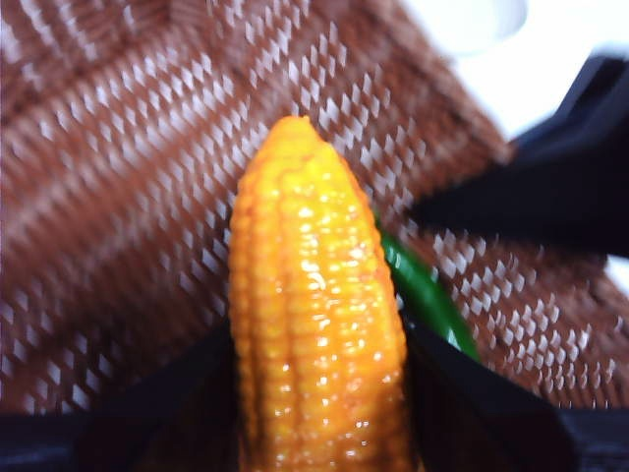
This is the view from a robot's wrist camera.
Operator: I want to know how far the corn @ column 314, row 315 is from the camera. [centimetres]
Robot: Somewhere near 9.9cm.
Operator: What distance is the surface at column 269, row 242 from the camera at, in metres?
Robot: Maybe 0.103m.
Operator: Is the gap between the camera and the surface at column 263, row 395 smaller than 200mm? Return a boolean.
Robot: true
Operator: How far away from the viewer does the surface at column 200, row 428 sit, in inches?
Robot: Looks like 3.6in.
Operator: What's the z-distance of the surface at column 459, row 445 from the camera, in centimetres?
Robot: Maybe 8.7cm.
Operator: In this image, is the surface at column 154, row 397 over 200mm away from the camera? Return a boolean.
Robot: false
